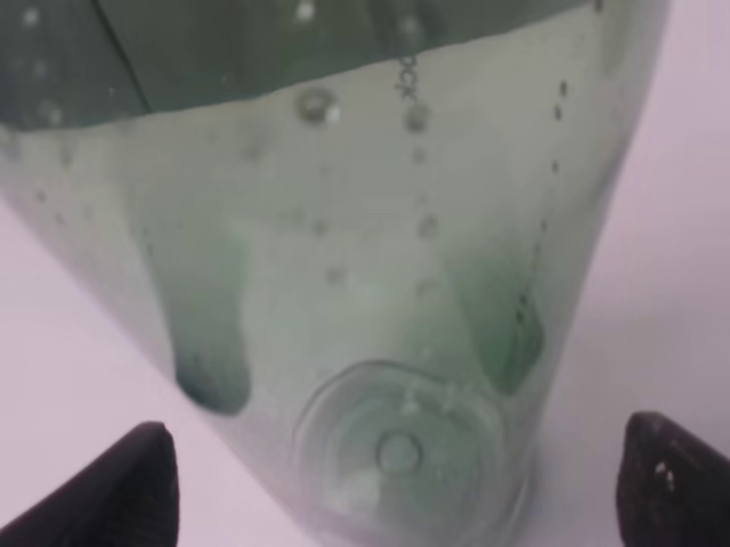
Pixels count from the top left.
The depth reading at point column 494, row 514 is 180 millimetres.
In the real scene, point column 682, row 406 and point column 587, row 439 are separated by 28 millimetres, point to point.
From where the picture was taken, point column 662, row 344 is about 202 millimetres away.
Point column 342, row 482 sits 191 millimetres from the camera.
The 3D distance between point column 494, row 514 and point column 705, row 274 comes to 100 millimetres.
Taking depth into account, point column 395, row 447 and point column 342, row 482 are 17 millimetres apart.
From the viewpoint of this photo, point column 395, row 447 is 195 millimetres away.
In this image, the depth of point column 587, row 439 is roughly 188 millimetres.
